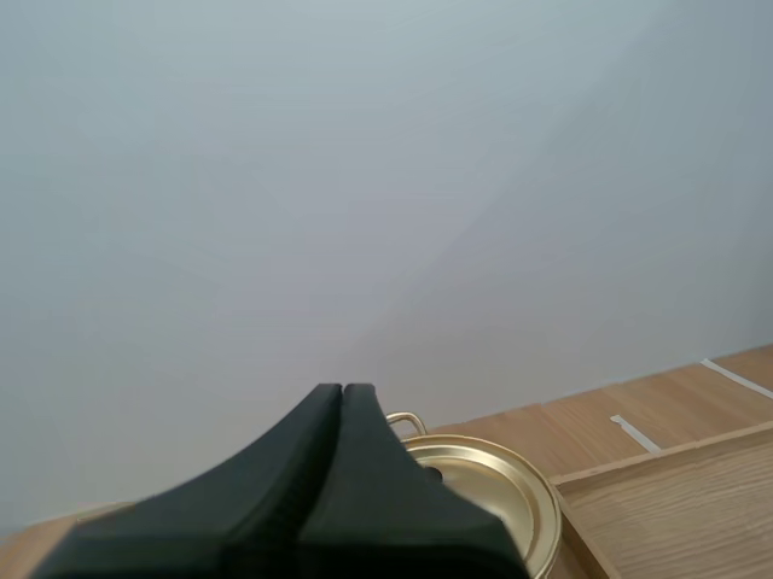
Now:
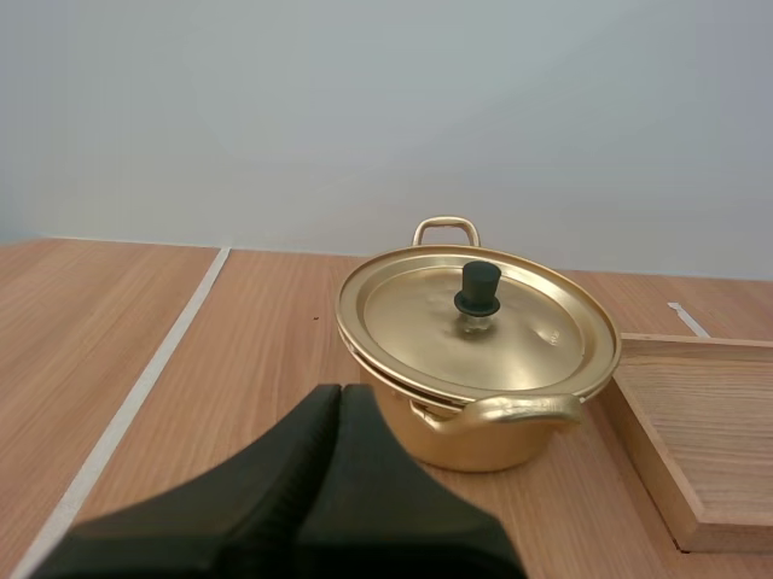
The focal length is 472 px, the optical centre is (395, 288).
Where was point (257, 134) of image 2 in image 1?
[211, 374]
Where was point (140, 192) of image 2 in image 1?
[112, 452]
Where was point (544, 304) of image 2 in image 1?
[490, 481]
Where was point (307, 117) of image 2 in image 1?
[251, 349]
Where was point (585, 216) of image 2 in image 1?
[514, 360]
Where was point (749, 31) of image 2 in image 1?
[583, 195]
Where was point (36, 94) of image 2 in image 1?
[5, 396]
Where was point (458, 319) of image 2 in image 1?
hidden
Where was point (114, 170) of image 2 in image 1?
[84, 440]
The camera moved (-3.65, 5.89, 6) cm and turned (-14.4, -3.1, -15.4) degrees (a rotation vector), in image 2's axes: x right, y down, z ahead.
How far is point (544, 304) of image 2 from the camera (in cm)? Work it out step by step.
Match in image 1: (490, 481)
Lens distortion: small
With the camera's turn undone = (490, 481) rotated by (14.4, 3.1, 15.4) degrees = (473, 375)
Disparity in x = 473 − 544 = -71 px
Pixels from centre = 473 − 395 = 78 px
Depth = (focal length × move right − pixels from centre × move ahead) ÷ disparity = (472 × (-3.65) − 78 × 6) ÷ (-71) = (-1722.8 − 468) ÷ (-71) = -2190.8 ÷ (-71) = 30.9 cm
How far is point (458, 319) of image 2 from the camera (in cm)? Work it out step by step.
Match in image 1: hidden, so can't triangulate
Estimated depth ≈ 27.2 cm
